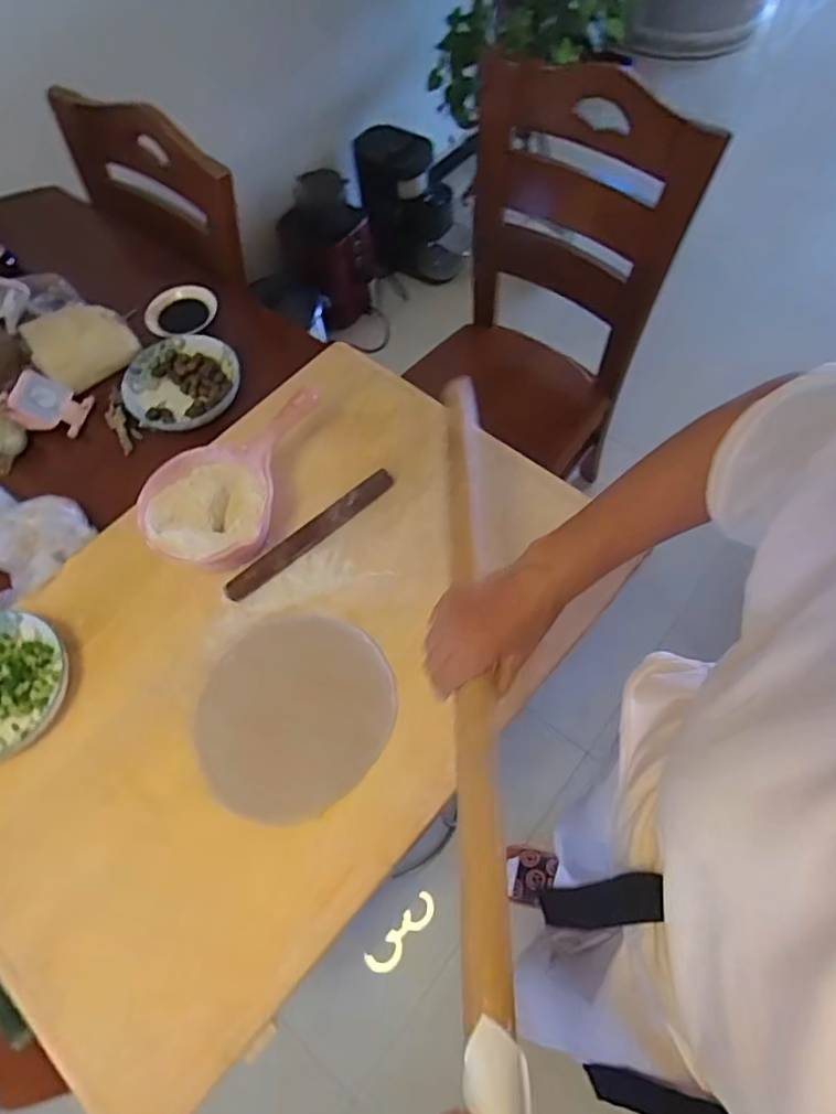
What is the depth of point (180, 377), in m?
0.927
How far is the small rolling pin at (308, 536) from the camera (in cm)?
78.5
